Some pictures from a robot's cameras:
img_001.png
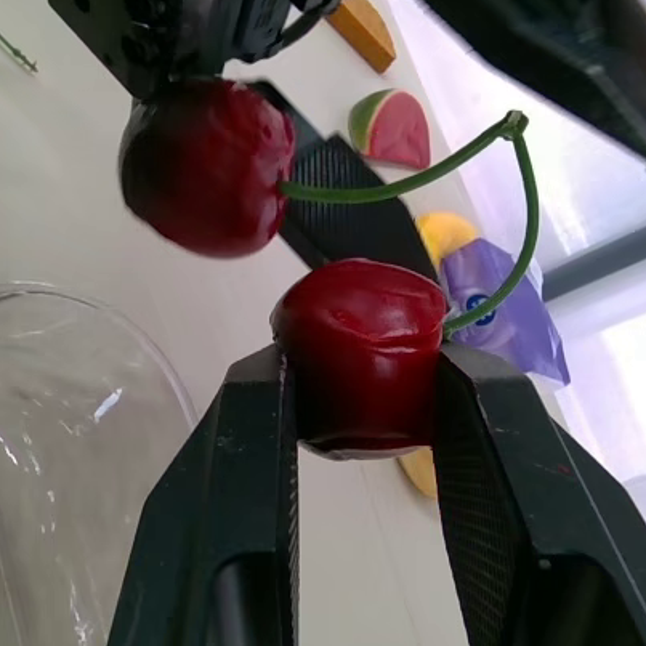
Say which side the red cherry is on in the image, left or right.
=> left
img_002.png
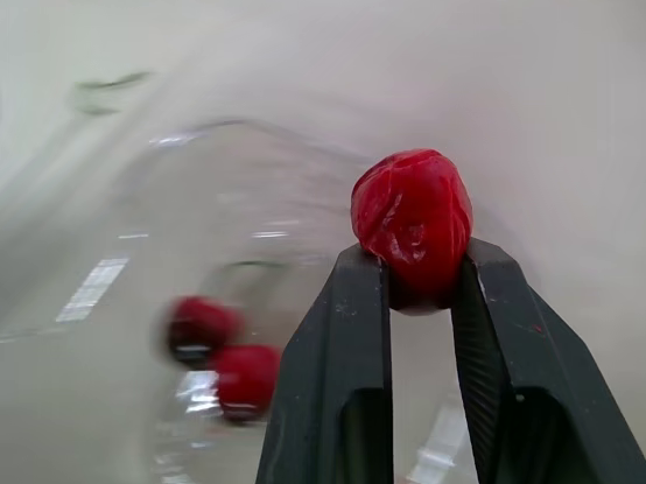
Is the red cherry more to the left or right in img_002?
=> left
